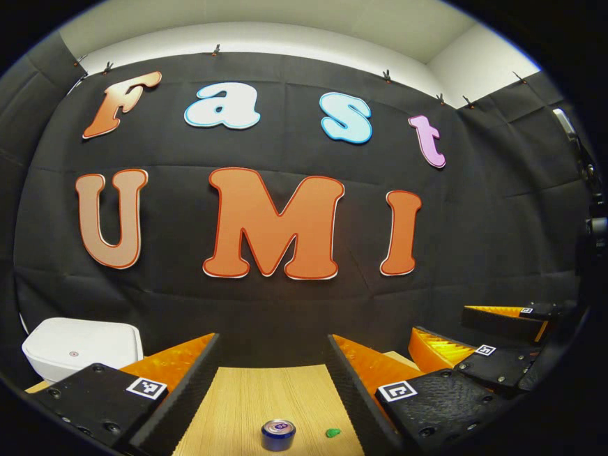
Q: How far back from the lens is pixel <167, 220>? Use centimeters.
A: 52.2 cm
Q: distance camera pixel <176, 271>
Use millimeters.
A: 524 mm
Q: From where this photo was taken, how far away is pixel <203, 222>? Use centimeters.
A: 54.3 cm
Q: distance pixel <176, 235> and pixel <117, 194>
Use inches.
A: 9.8 in
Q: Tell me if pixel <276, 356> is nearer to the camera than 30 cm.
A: no
